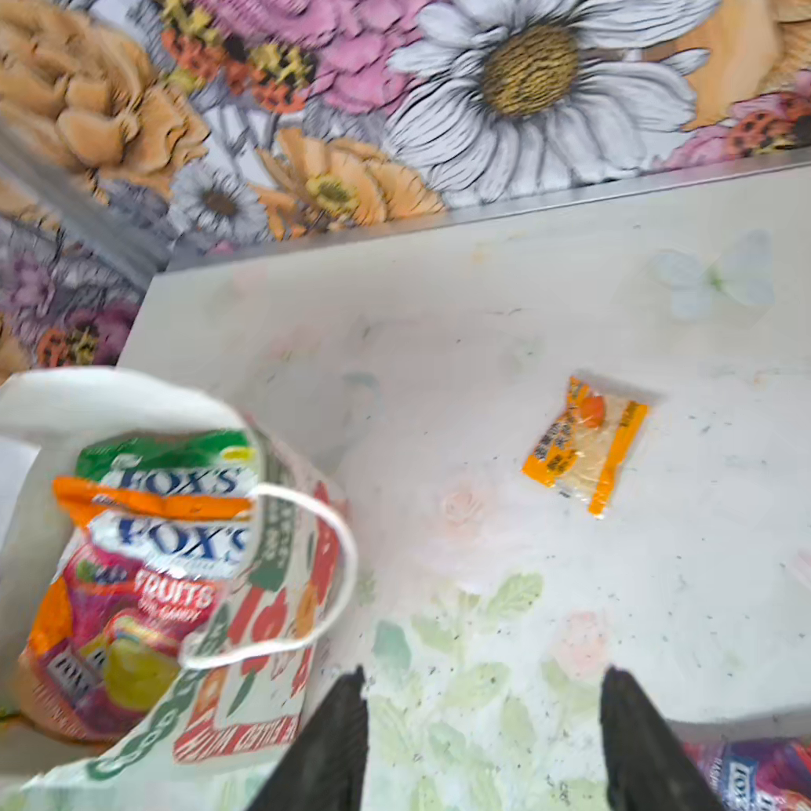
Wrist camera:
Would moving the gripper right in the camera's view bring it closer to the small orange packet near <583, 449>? Yes
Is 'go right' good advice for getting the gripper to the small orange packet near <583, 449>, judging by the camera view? Yes
